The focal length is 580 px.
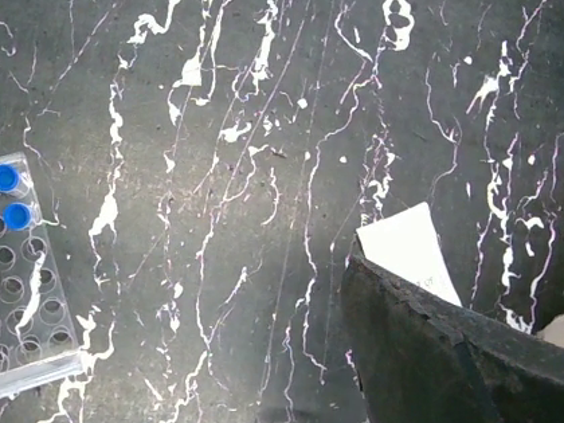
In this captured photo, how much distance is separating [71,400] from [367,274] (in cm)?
28.3

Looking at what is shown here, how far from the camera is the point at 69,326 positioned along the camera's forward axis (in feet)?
1.140

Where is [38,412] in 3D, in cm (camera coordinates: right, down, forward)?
(-15.3, 12.7, 34.6)

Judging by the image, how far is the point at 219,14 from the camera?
1.265ft

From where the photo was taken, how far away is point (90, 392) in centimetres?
35.8

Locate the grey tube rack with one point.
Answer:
(4,285)

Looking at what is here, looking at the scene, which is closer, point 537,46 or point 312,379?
point 312,379

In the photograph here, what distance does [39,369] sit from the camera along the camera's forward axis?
0.338 m

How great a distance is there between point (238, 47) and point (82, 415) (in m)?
0.262

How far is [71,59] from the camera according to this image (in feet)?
1.148

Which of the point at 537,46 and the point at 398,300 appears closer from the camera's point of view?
the point at 398,300

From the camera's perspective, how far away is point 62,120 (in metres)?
0.348

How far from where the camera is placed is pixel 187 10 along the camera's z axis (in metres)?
0.377

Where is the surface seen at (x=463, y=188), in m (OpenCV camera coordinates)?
(0.130, -0.017, 0.456)

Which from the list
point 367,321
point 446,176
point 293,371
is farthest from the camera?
point 446,176

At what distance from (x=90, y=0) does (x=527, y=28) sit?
0.328m

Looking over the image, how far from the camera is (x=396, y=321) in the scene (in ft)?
0.393

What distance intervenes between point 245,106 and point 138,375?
19.1 cm
